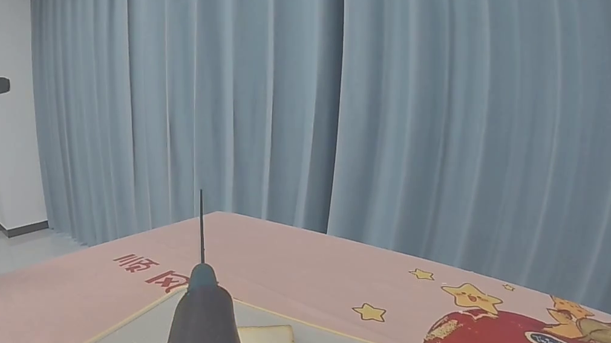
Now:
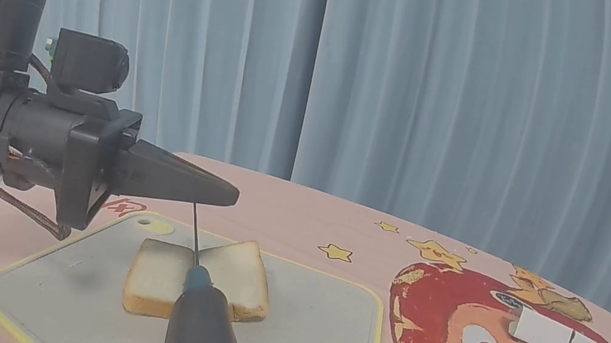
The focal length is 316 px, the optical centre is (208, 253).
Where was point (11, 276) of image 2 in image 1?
out of view
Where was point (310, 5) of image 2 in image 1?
[327, 50]
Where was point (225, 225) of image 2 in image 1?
[261, 292]
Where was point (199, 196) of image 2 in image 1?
moved
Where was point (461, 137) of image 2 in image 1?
[492, 161]
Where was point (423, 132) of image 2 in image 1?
[453, 161]
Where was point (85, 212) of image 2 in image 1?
moved
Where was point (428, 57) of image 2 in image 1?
[448, 84]
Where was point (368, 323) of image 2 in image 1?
out of view
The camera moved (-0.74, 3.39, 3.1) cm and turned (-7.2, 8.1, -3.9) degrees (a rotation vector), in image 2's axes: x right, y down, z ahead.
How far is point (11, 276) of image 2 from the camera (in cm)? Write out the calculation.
Match in image 1: out of view, so can't triangulate
Depth by eye ~ 21.2 cm
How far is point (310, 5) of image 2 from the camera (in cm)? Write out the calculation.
Match in image 1: (327, 50)
Lens distortion: too large to triangulate
Depth by eye ~ 79.2 cm
